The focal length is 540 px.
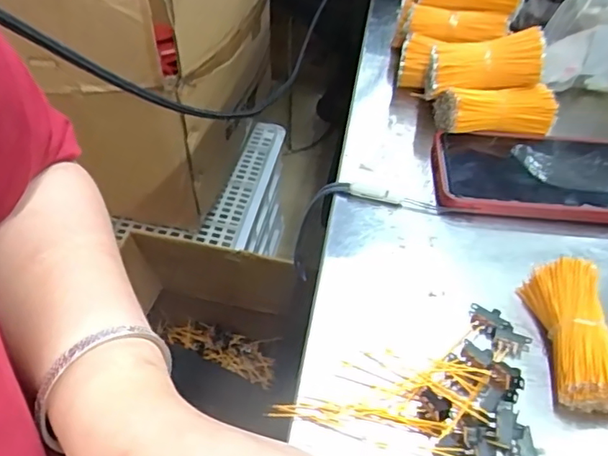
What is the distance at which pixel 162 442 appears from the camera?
0.633 ft

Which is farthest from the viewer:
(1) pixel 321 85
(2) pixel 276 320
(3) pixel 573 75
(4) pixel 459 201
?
(1) pixel 321 85

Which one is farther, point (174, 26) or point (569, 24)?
point (174, 26)

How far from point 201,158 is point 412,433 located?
2.117ft

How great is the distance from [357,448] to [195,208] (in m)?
0.67

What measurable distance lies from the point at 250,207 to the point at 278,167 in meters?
0.22

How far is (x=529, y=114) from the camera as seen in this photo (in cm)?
41.5

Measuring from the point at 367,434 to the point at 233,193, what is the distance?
30.38 inches

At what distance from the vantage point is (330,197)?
39.3 centimetres

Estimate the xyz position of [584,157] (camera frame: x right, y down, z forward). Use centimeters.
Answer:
(25.4, -6.4, 50.5)

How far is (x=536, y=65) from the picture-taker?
1.365ft

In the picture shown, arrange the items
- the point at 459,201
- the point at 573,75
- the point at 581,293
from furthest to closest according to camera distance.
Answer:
the point at 573,75
the point at 459,201
the point at 581,293

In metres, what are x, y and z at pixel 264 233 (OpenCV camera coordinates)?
(-0.085, 0.011, 1.153)

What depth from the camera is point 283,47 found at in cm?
122.7

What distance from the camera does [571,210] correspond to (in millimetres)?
368

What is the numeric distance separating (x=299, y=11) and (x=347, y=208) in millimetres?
791

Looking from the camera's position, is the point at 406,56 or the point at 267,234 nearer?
the point at 406,56

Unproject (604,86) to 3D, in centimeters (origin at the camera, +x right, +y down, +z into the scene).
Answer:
(25.5, -12.0, 47.4)

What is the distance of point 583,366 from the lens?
0.28m

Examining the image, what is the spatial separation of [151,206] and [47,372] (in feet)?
2.24

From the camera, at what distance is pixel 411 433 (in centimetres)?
26.9

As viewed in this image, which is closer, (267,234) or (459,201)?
(459,201)

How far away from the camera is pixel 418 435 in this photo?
26.6 cm
